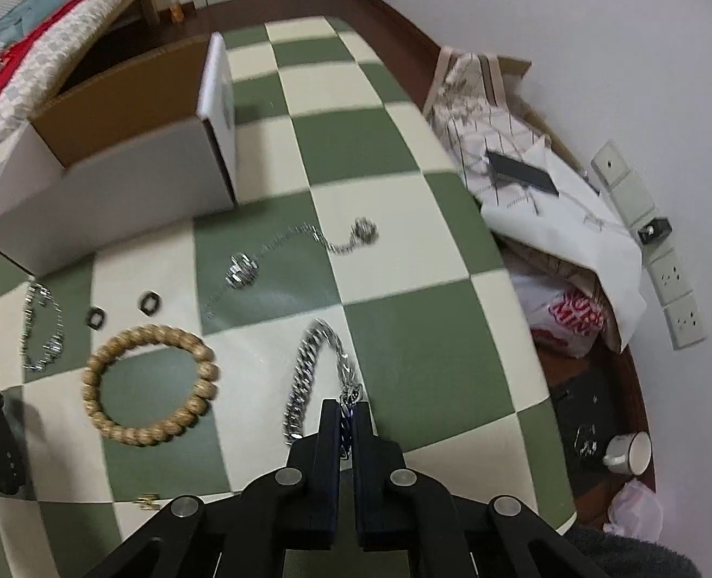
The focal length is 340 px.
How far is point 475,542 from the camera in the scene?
0.053m

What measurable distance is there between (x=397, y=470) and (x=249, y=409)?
0.335 ft

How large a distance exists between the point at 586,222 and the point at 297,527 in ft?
2.067

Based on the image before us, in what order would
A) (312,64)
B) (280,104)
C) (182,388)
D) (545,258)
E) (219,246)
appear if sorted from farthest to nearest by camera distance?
(545,258) → (312,64) → (280,104) → (219,246) → (182,388)

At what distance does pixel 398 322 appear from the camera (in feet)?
0.571

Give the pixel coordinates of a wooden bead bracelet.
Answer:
(149, 385)

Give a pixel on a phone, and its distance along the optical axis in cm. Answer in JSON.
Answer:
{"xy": [521, 174], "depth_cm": 56.4}

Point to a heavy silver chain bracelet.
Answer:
(306, 369)

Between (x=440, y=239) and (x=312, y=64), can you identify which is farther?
(x=312, y=64)

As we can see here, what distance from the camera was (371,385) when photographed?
0.160 meters

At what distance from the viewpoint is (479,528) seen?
0.054 metres

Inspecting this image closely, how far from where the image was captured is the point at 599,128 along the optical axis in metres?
0.535

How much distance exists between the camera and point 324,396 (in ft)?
0.512

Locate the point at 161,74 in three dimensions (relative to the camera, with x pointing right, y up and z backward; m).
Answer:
(-0.148, 0.174, -0.190)

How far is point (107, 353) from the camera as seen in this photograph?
0.149 m

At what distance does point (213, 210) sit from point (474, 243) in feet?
0.538

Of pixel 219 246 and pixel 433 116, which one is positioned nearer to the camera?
pixel 219 246

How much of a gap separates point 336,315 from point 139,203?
0.448 ft

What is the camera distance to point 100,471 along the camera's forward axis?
0.126m

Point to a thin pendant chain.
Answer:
(243, 270)

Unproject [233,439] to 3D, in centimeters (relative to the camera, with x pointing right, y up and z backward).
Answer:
(-5.9, -7.2, -14.4)
